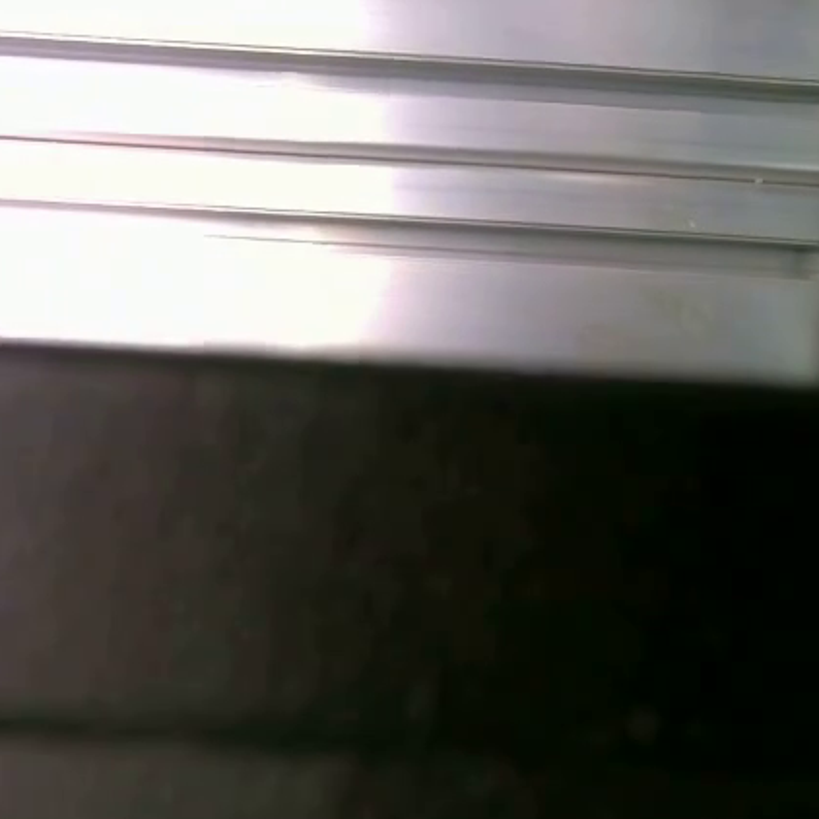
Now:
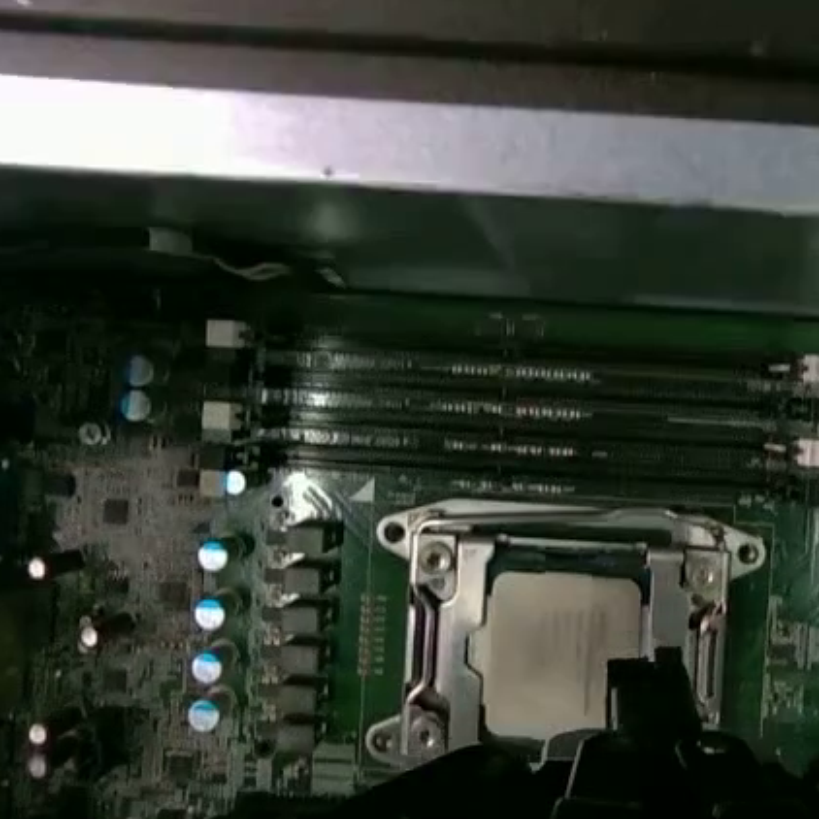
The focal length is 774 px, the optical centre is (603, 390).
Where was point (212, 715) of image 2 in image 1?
out of view
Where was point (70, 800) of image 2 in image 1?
out of view
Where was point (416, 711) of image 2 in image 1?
out of view
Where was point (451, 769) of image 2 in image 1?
on the gripper
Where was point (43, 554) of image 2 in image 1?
out of view
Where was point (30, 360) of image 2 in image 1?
out of view
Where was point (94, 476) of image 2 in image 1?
out of view
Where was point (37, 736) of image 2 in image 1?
out of view
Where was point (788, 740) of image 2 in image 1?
out of view
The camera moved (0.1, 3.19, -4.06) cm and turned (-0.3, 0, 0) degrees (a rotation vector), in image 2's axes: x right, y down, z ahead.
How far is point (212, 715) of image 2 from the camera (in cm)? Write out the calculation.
Same point in image 1: out of view, so can't triangulate
Depth ≈ 19.5 cm
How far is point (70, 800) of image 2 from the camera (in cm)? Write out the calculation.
Same point in image 1: out of view, so can't triangulate
Depth ≈ 19.8 cm
